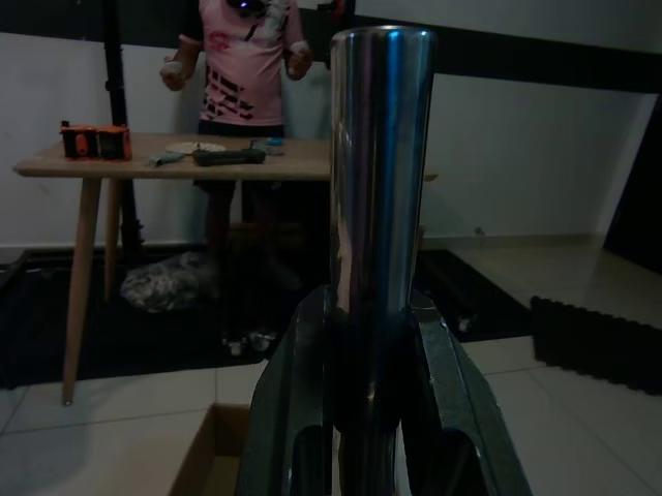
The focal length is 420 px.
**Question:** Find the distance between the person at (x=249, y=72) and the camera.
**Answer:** About 140cm from the camera.

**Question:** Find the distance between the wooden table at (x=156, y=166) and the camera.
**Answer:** About 98cm from the camera.

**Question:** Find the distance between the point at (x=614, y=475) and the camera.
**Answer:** About 100cm from the camera.

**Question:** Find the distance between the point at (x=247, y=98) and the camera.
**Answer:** About 143cm from the camera.

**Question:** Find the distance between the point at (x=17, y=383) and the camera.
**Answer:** About 114cm from the camera.

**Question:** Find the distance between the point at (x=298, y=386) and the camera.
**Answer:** About 7cm from the camera.

